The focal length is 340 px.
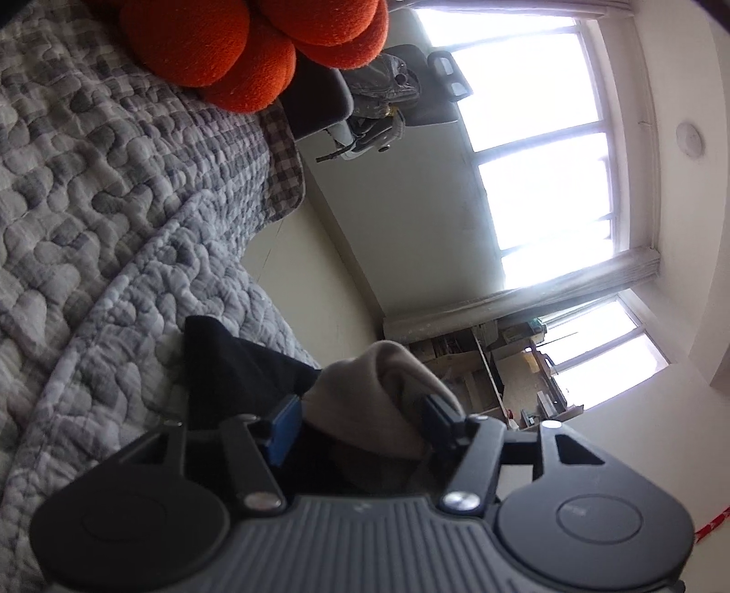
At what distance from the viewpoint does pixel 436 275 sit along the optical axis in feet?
8.245

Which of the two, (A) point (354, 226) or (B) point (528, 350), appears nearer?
(A) point (354, 226)

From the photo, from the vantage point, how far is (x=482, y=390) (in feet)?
8.069

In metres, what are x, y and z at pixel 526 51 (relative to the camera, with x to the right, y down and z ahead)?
(1.069, -1.747, 1.484)

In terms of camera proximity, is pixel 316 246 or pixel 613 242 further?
pixel 613 242

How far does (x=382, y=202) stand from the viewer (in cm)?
215.3

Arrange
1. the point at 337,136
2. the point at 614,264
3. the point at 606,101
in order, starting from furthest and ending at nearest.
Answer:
the point at 614,264
the point at 606,101
the point at 337,136

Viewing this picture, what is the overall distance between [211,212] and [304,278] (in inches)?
52.39

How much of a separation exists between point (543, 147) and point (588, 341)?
165.2cm

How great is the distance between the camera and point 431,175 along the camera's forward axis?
205.0 cm

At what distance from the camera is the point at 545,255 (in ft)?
8.140

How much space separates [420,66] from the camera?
132.3cm

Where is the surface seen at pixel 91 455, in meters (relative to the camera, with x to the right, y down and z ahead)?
(-0.101, 0.050, 0.090)

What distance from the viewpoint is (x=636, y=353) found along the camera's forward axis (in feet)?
7.186

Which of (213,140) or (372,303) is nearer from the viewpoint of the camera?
(213,140)

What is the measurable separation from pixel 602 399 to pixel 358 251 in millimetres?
2152

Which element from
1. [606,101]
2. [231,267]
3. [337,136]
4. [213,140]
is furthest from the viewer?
[606,101]

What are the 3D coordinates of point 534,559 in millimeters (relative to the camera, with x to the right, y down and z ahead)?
(29, 40, 42)

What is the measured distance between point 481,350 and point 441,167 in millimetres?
1392

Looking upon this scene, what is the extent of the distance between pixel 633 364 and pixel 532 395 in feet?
3.251

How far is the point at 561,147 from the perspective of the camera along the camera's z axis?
1.918 meters

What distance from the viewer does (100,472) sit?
2.21 inches

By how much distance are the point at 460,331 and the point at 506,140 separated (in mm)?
1468
